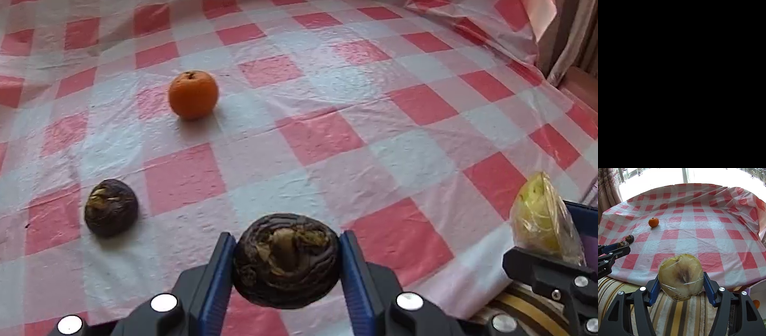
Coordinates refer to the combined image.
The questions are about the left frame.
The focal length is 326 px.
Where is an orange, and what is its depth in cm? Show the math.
Position in the image: (193, 94)
Endpoints: (193, 70), (193, 121)
Apparent size = 121 − 70 = 51 px
Real size ≈ 4.4 cm
Distance = focal length × real size / apparent size = 326 × 4.4 / 51 = 28.1 cm
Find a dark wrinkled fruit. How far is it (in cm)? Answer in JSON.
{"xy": [287, 260], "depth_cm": 10.4}
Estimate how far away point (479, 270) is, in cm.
17.0
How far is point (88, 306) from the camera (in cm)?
16.0
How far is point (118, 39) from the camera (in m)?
0.41
